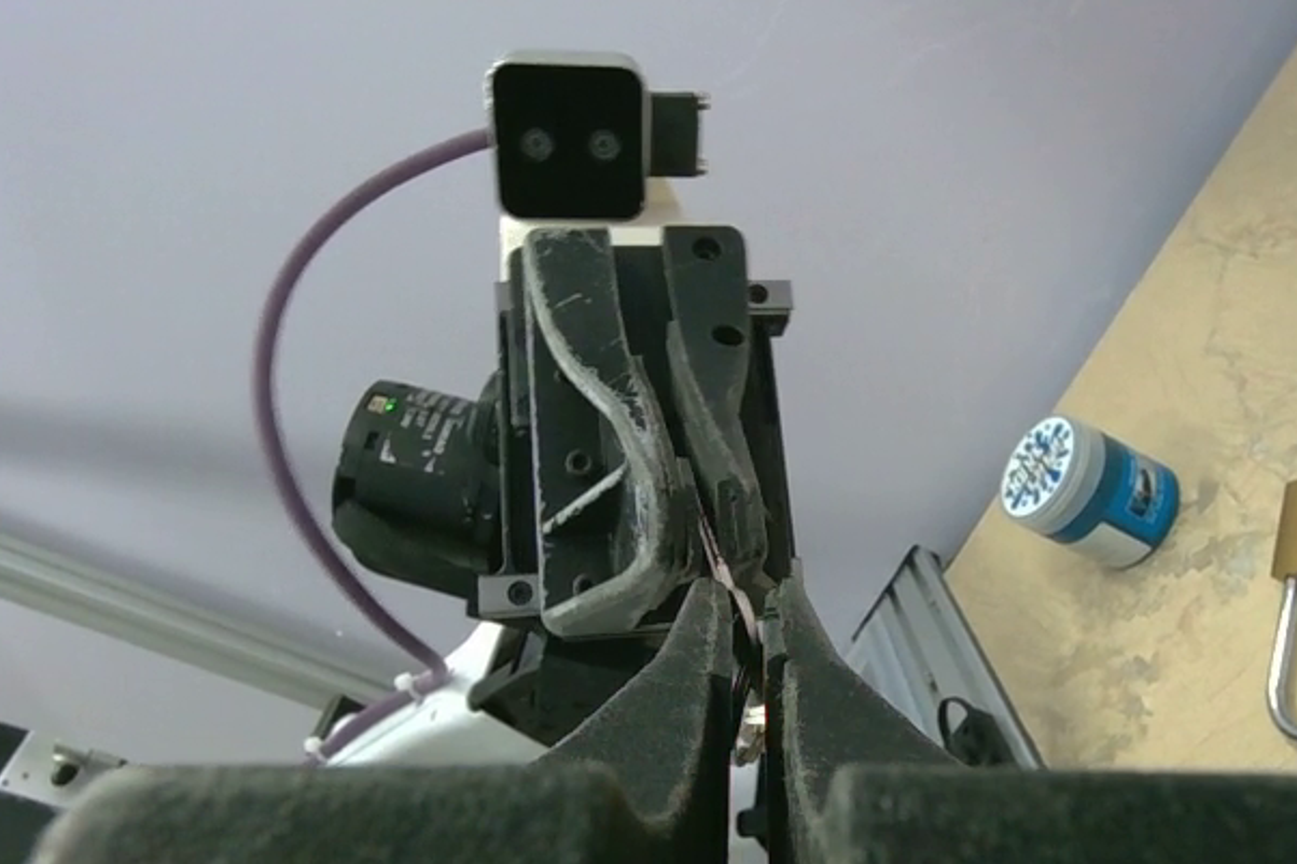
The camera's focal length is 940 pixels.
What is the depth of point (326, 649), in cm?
74.1
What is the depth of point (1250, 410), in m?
0.475
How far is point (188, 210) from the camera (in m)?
0.590
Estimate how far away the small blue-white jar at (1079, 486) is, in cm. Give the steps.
Real size ≈ 9.0 cm
Edge pixels: (1013, 453), (1169, 532)
Size in pixels = √((1169 − 1013)² + (532 − 453)²) = 175 px
Depth = focal length × real size ÷ size in pixels = 940 × 9.0 ÷ 175 = 48.3 cm
